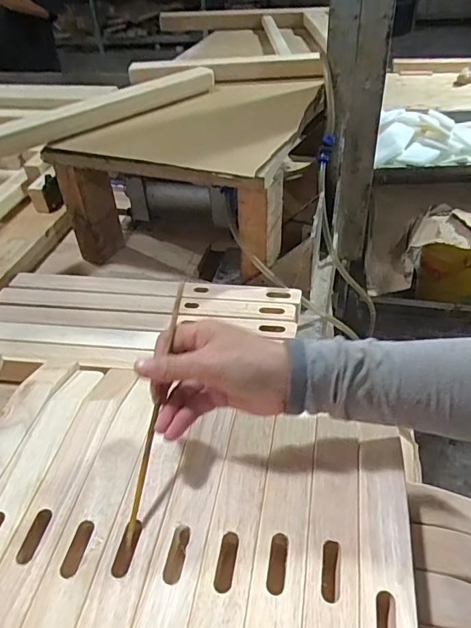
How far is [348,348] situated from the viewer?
333 millimetres

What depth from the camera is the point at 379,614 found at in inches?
11.57

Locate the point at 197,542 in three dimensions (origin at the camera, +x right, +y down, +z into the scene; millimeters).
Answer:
(-26, 157, 328)

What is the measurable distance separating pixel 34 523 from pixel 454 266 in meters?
1.58

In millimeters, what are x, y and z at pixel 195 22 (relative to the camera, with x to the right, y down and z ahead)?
(-120, -872, 1426)

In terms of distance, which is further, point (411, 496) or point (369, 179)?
point (369, 179)

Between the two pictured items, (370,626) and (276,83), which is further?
(276,83)

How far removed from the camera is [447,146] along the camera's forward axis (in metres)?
0.99

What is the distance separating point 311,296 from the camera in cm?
74.5

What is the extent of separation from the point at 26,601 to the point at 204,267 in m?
0.56

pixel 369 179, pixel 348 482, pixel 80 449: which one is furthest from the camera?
pixel 369 179

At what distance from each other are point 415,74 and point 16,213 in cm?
132.8

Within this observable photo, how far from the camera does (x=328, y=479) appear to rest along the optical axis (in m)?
0.36

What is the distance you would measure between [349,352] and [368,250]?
0.72m

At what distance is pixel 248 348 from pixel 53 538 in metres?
0.19

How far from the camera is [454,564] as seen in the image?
34.8 centimetres

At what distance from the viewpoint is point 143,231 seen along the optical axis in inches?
36.80

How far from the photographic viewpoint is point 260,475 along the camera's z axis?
0.36m

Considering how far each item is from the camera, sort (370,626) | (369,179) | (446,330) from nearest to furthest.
(370,626) → (369,179) → (446,330)

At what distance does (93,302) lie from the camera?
681 mm

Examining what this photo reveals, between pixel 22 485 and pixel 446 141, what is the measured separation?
101.1 centimetres

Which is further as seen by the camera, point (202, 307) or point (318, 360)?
point (202, 307)

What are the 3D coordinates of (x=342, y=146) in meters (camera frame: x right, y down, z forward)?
(0.179, -0.281, 0.797)
